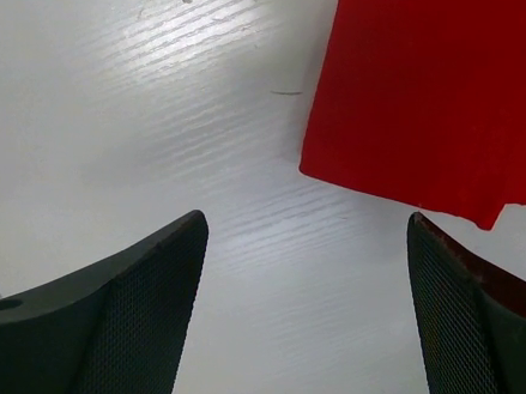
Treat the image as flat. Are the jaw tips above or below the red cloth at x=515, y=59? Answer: below
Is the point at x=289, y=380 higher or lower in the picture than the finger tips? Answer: lower
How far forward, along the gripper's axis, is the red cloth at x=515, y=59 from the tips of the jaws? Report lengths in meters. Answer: 0.092 meters
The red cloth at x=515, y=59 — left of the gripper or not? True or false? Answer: false
